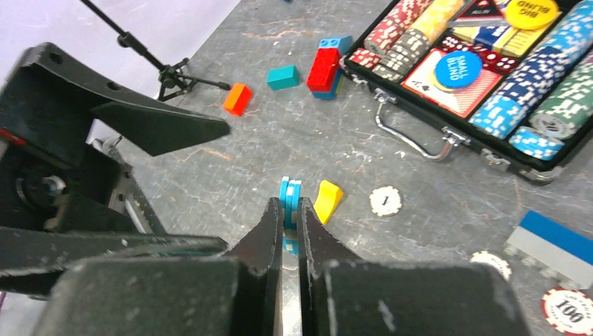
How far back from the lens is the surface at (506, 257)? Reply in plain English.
Approximately 12.0 inches.
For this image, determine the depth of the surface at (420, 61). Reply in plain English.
It's 15.6 inches away.
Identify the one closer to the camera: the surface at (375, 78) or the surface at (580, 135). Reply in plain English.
the surface at (580, 135)
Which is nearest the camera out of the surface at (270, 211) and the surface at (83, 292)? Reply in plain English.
Looks like the surface at (83, 292).
